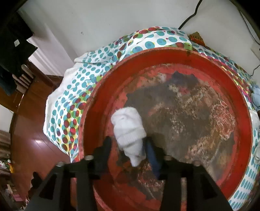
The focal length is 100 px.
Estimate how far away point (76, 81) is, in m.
0.40
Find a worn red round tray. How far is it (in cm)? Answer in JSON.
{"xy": [91, 104], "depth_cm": 13.3}
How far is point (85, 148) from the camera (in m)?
0.12
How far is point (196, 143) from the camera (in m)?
0.13
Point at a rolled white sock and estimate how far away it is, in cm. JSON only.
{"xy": [128, 128], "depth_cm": 10.4}
